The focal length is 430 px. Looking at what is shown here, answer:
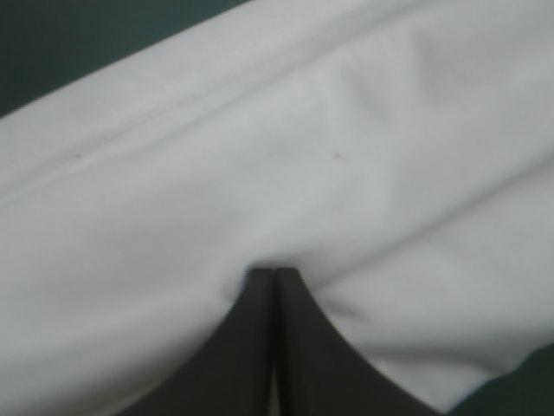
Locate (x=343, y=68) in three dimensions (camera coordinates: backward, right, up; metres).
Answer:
(-0.129, 0.021, 0.035)

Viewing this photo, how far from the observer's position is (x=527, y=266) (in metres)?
0.14

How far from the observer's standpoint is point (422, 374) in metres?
0.14

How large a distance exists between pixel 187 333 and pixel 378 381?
71mm

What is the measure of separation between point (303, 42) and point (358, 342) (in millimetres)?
93

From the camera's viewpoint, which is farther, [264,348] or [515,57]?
[515,57]

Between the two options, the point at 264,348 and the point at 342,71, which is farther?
the point at 342,71

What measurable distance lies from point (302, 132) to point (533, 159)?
7.5 centimetres

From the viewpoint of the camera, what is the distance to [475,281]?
5.23 inches

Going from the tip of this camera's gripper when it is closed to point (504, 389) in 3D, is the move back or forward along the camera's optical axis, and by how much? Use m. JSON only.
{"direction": "forward", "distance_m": 0.028}

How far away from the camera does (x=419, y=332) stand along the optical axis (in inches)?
5.14

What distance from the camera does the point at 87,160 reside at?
0.12 m

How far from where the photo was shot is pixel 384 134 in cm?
13.1

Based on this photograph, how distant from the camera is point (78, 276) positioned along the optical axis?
12.2 cm

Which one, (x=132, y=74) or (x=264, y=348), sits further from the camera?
(x=132, y=74)

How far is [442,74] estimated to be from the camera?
0.444 ft

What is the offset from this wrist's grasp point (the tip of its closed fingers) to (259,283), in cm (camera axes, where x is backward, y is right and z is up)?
(1.6, -0.5, 0.8)

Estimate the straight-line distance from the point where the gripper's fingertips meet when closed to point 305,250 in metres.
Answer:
0.02

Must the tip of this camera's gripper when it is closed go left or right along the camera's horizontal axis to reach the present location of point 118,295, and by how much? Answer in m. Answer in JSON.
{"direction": "left", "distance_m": 0.046}

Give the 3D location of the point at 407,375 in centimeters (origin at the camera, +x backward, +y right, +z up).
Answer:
(-13.4, 4.2, -5.9)

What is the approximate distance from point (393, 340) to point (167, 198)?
80 millimetres

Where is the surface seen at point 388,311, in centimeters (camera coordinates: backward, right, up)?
(-13.0, 3.5, -3.8)

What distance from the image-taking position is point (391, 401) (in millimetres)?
61

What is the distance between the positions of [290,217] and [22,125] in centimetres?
8.0

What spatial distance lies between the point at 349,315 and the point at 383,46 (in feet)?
0.27
